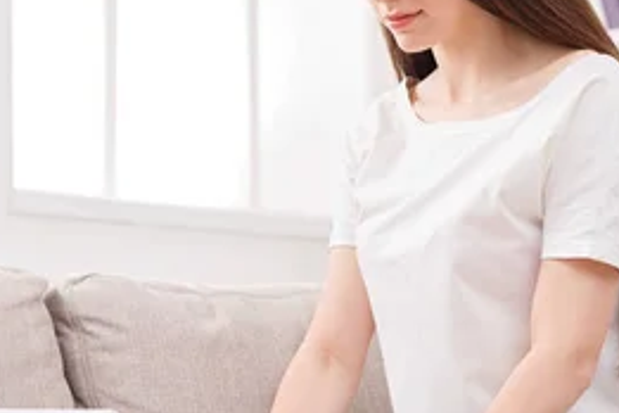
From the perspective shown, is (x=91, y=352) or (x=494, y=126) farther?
(x=91, y=352)

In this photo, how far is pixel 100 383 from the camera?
246 cm

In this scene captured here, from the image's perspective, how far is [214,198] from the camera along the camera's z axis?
4.09m

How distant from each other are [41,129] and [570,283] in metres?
1.96

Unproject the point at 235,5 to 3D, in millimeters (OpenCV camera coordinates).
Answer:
(-153, -417, 4155)

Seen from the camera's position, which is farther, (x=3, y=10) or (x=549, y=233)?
(x=3, y=10)

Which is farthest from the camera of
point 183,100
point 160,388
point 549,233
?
point 183,100

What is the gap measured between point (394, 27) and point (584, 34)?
20 centimetres

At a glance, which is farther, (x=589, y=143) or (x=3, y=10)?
(x=3, y=10)

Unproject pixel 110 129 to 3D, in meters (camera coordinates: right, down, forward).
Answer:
(-0.38, -0.15, 3.82)

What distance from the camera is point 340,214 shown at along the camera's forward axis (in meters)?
2.28

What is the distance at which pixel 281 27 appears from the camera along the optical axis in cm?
427

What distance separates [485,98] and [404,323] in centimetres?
26

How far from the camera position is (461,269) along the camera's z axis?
205 centimetres

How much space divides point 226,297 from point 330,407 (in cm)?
46

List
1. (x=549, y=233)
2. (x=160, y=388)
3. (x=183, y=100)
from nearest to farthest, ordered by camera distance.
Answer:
(x=549, y=233) < (x=160, y=388) < (x=183, y=100)

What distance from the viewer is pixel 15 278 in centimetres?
246

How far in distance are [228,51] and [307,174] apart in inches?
12.7

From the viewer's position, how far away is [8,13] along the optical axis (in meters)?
3.34

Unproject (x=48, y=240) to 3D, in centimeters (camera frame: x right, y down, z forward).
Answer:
(-45, 6, 340)

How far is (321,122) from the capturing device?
14.0ft

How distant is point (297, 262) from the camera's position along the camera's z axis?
13.0 feet

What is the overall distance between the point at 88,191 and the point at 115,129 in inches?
5.3
